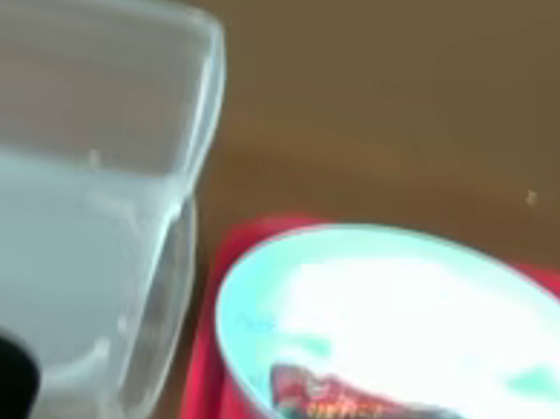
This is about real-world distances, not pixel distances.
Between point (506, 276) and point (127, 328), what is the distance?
0.204m

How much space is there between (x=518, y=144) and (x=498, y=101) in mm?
36

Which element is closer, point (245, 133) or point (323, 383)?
point (323, 383)

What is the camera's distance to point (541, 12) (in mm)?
587

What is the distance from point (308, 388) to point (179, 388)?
51 mm

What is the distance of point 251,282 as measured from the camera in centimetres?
42.3

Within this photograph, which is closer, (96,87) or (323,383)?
(323,383)

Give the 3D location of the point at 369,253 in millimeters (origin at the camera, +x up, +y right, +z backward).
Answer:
(-23, 46, -471)

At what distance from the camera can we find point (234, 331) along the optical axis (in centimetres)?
39.2

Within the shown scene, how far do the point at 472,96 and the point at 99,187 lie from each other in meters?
0.377

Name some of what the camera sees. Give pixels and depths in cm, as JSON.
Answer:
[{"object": "plate", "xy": [426, 360], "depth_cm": 42.2}]

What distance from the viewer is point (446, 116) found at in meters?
0.622

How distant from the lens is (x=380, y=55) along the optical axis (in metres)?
0.604

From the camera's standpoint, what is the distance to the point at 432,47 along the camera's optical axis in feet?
1.968

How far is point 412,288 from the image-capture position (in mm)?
465

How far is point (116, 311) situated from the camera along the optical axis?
0.339 m

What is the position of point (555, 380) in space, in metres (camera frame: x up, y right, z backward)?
(-0.079, 0.128, -0.419)
